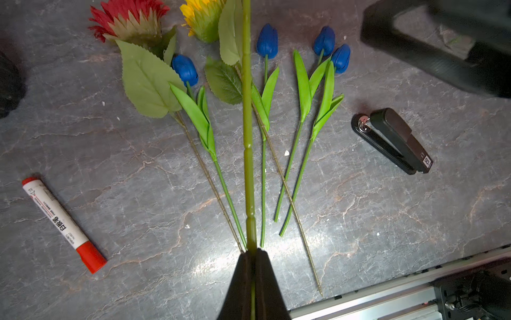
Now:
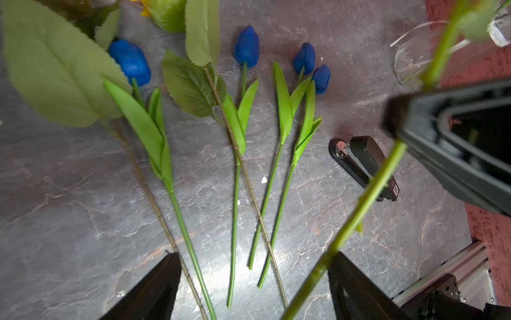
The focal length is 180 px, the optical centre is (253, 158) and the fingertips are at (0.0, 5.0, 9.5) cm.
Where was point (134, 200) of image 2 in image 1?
[191, 166]
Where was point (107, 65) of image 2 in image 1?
[171, 75]
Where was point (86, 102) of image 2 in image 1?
[161, 101]
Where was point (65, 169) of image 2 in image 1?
[152, 146]
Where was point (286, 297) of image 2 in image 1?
[309, 248]
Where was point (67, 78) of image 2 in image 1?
[151, 87]
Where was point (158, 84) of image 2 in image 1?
[203, 84]
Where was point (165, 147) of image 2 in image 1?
[210, 129]
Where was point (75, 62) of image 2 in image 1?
[154, 76]
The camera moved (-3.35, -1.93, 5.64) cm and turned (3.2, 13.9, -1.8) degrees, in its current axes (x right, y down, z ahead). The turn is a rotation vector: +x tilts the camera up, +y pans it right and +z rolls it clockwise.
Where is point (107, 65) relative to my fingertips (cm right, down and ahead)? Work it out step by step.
Match in image 1: (171, 75)
Lens distortion: small
With the camera's turn undone = (171, 75) rotated by (-3.2, -13.9, 1.8) degrees = (117, 72)
Shift in x = 117 - 107 = 10 px
Pixels from centre = 117 - 253 = -136 px
Depth = (focal length · move right - pixels from centre · move ahead) / shift = (180 · (-3.35) - (-136) · 5.64) / 10 = (-603 - (-767.04)) / 10 = 164.04 / 10 = 16.4 cm
Right of the camera ≈ -13.4 cm
Down from the camera ≈ -8.0 cm
Offset = (right, down, depth) - fingertips = (-13.4, -8.0, 16.4) - (0.0, 5.0, 9.5) = (-13.4, -13.0, 6.9) cm
If I closed now, would that point be between the fingertips? no
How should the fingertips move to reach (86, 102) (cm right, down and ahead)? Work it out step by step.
Match in image 1: (161, 101)
Lens distortion: small
With the camera's turn undone = (161, 101) rotated by (-3.2, -13.9, 1.8) degrees = (101, 99)
Shift in x = 101 - 86 = 15 px
Pixels from centre = 101 - 253 = -152 px
Depth = (focal length · move right - pixels from centre · move ahead) / shift = (180 · (-3.35) - (-152) · 5.64) / 15 = (-603 - (-857.28)) / 15 = 254.28 / 15 = 17.0 cm
Right of the camera ≈ -15.9 cm
Down from the camera ≈ -5.0 cm
Offset = (right, down, depth) - fingertips = (-15.9, -5.0, 17.0) - (0.0, 5.0, 9.5) = (-15.9, -10.0, 7.5) cm
If I closed now, would that point be between the fingertips? no
